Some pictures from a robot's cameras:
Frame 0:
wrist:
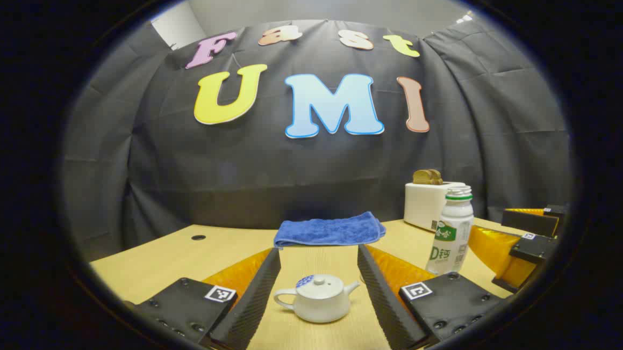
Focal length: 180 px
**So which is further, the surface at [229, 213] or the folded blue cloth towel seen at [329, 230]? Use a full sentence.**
Comparing the folded blue cloth towel seen at [329, 230] and the surface at [229, 213], the more distant object is the surface at [229, 213].

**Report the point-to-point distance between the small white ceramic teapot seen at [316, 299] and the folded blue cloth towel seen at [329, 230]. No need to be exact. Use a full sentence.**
In the real scene, the small white ceramic teapot seen at [316, 299] and the folded blue cloth towel seen at [329, 230] are separated by 39 cm, point to point.

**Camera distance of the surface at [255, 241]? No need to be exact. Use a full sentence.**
Measured from the camera, the surface at [255, 241] is 52 cm away.

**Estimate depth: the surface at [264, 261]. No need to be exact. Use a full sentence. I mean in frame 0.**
From the lens, the surface at [264, 261] is about 11 cm away.

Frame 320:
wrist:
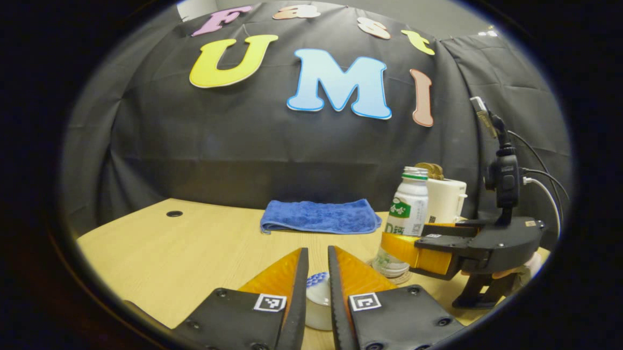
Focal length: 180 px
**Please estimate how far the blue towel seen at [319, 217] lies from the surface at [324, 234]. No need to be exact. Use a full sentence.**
Measured in 3D, the distance from the blue towel seen at [319, 217] to the surface at [324, 234] is 7 cm.

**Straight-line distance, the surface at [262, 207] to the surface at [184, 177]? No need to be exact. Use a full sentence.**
The 3D distance between the surface at [262, 207] and the surface at [184, 177] comes to 35 cm.

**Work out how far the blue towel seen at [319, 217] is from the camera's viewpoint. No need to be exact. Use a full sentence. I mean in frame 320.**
The camera sees the blue towel seen at [319, 217] at a depth of 49 cm.

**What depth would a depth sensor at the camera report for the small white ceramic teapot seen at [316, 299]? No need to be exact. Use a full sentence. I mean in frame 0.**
The camera's distance to the small white ceramic teapot seen at [316, 299] comes out to 15 cm.

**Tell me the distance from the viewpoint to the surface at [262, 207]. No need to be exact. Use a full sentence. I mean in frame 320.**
From where the picture was taken, the surface at [262, 207] is about 60 cm away.

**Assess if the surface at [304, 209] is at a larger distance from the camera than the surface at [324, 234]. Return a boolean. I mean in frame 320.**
True

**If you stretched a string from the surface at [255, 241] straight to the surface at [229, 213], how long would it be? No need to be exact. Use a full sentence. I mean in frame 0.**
As the crow flies, the surface at [255, 241] to the surface at [229, 213] is 20 cm.

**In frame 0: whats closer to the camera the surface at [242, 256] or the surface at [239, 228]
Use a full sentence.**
Of the surface at [242, 256] and the surface at [239, 228], the camera is closer to the surface at [242, 256].

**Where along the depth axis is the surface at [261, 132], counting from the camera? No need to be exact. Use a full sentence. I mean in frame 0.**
The surface at [261, 132] appears at a camera distance of 63 cm.

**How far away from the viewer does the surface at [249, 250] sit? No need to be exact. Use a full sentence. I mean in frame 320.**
The distance from the camera to the surface at [249, 250] is 32 cm.

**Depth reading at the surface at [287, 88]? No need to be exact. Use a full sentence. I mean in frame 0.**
Relative to the camera, the surface at [287, 88] sits at a depth of 64 cm.

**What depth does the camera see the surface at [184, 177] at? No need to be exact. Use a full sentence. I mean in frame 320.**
The surface at [184, 177] lies at roughly 53 cm from the camera.

